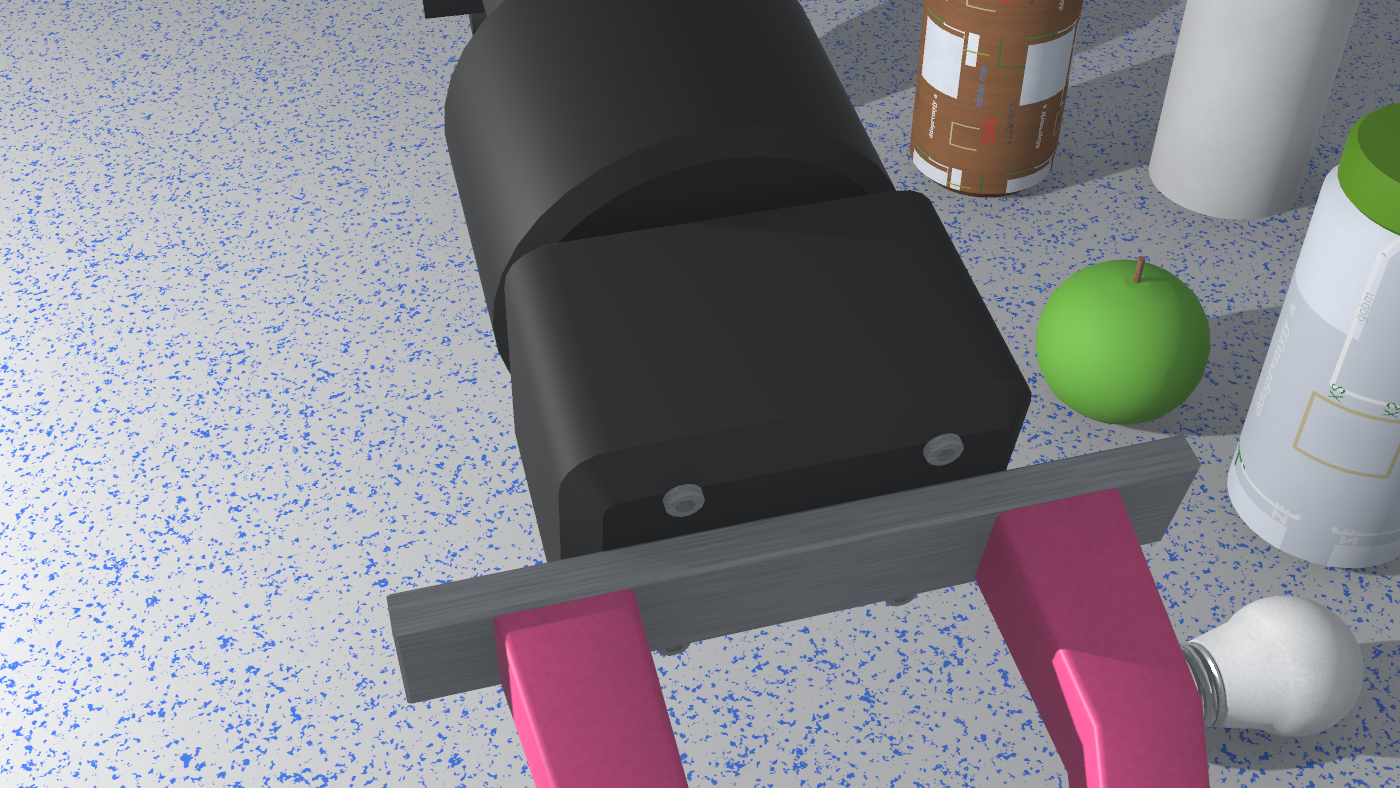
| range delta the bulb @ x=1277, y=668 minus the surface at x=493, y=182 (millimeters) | 207 |
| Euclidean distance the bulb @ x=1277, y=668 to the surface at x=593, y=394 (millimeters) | 310 |
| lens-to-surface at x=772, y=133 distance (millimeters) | 202 |
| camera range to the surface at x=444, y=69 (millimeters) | 747 |
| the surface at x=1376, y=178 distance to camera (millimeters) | 410 |
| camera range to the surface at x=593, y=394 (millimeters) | 182 |
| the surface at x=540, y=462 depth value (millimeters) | 195 |
